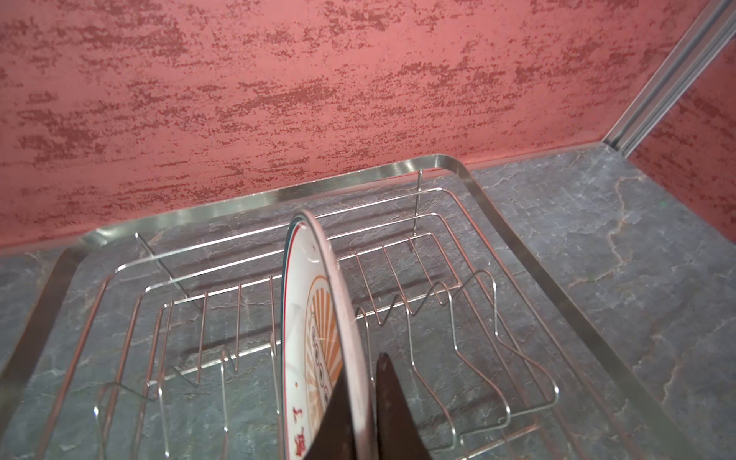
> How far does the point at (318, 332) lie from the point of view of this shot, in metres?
It's roughly 0.152 m from the lens.
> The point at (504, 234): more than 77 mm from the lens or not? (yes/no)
yes
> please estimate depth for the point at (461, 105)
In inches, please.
It's roughly 13.3 in from the lens.
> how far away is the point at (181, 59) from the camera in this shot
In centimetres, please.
Depth: 23.3 cm.
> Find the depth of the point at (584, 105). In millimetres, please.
Estimated at 395 mm.
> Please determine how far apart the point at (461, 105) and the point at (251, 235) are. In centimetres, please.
About 31.2 cm.
